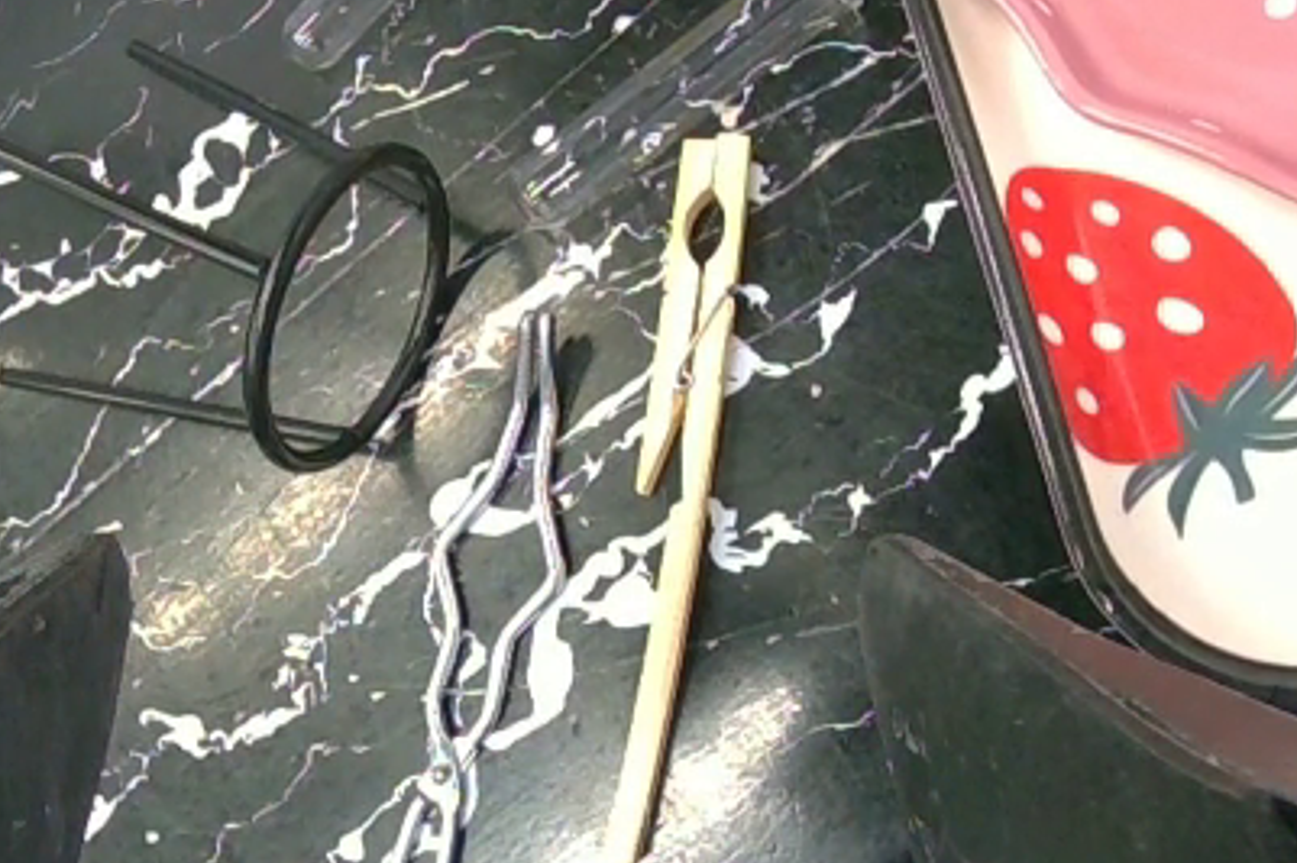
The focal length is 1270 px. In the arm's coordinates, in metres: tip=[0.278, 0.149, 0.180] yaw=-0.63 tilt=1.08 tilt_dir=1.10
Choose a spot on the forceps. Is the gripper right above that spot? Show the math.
Forceps: pixel (441, 806)
Where the gripper would land: (696, 604)
Offset right in the image ≈ -0.068 m
Offset up in the image ≈ -0.049 m
Image right, in the arm's axes = (cos(yaw), sin(yaw)) = (cos(-0.63), sin(-0.63)) = (0.808, -0.589)
Image up, in the arm's axes = (-sin(yaw), cos(yaw)) = (0.589, 0.808)
Move = offset right × image right + offset up × image up = -0.068 × (0.808, -0.589) + (-0.049) × (0.589, 0.808) = (-0.084, 0.000) m
New position = tip + move = (0.278, 0.149) + (-0.084, 0.000) = (0.194, 0.149) m
Distance to move = √((-0.084)² + 0.000²) = 0.084 m
Lined up (within 0.02 m)? 0.084 ≥ 0.02, so no
